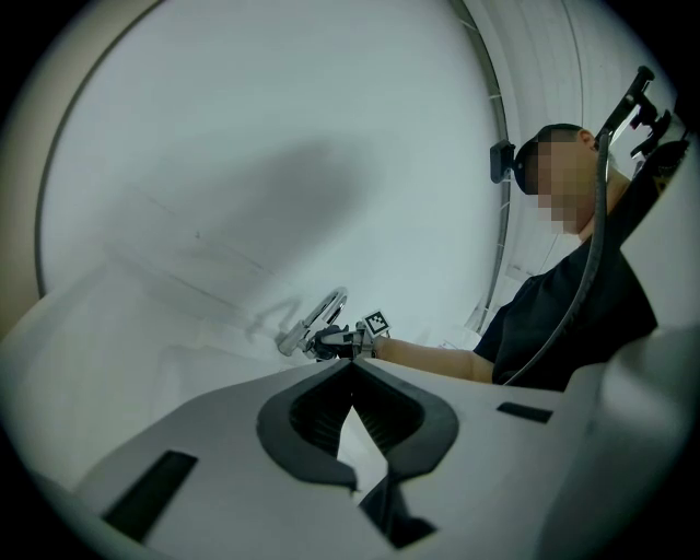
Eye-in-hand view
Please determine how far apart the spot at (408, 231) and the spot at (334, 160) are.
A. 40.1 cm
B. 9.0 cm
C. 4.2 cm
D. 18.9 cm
A

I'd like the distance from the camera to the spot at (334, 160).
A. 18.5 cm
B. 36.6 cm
B

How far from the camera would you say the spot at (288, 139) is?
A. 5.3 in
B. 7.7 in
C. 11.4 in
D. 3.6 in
C

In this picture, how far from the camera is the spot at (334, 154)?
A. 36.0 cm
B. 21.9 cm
A

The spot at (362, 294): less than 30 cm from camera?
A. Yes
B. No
B

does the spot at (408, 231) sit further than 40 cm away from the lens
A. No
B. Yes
B

